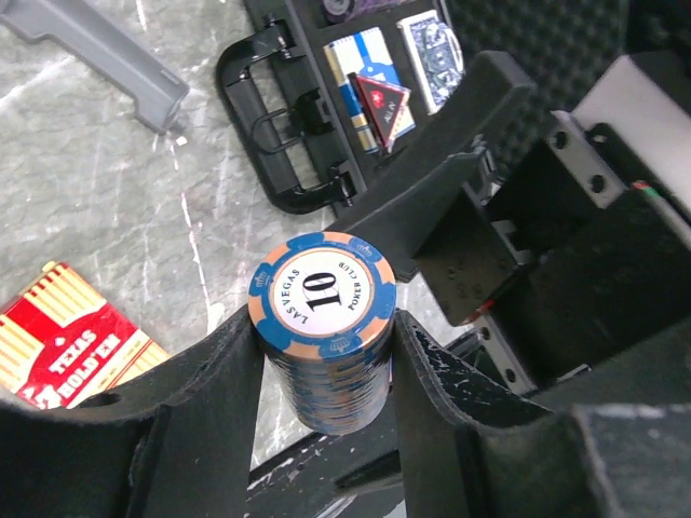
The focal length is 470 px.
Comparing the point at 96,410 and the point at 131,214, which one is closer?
the point at 96,410

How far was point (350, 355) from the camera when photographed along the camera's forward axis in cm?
11.5

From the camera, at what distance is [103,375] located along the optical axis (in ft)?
0.890

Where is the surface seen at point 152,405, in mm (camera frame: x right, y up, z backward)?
(-30, -23, -72)

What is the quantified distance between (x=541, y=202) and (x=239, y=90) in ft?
0.833

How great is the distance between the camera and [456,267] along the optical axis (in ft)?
0.653

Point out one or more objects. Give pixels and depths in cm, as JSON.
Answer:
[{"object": "case handle", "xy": [283, 120], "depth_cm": 37.4}, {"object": "grey bar", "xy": [92, 44], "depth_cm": 28.6}]

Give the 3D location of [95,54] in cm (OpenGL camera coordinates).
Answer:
(-15.5, 12.6, -28.8)

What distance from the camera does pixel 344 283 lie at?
12.5 cm

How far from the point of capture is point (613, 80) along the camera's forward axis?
0.472 ft

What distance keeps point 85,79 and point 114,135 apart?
36 millimetres

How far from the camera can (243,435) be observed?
0.111 m

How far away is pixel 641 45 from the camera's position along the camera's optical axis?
132mm

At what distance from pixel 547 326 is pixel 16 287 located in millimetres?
275

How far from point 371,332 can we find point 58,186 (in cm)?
24.7

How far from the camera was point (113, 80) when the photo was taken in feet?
0.974

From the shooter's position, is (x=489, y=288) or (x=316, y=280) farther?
(x=489, y=288)

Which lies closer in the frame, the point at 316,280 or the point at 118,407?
the point at 118,407
